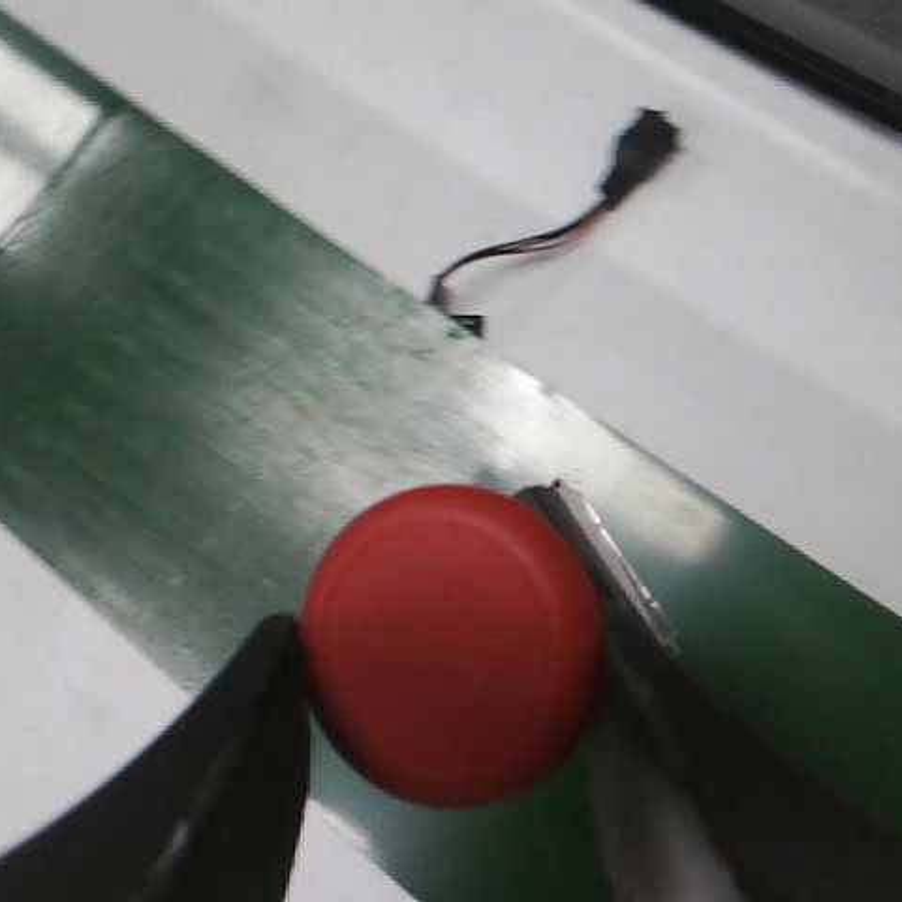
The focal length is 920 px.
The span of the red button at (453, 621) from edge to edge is 35 millimeters.
